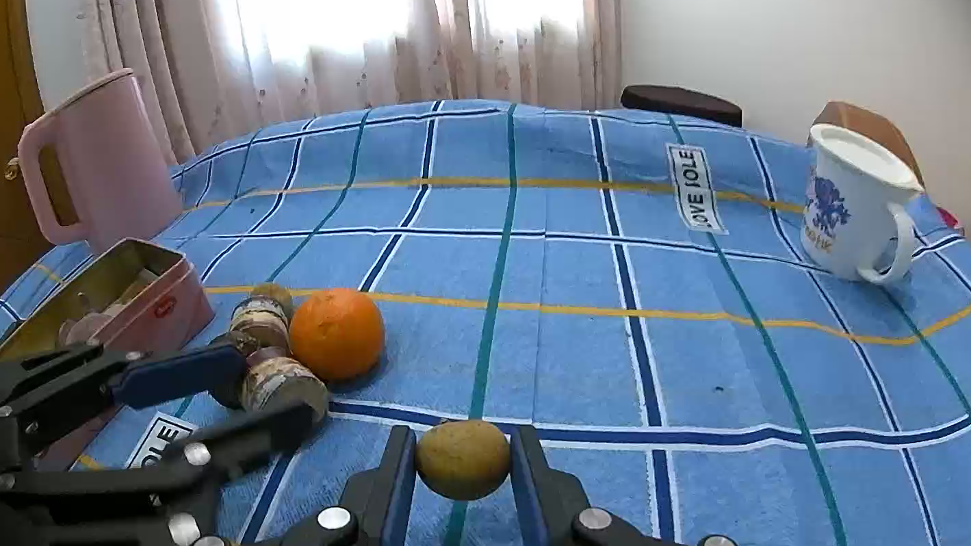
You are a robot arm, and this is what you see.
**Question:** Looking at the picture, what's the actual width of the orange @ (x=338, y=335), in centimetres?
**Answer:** My estimate is 4.5 centimetres.

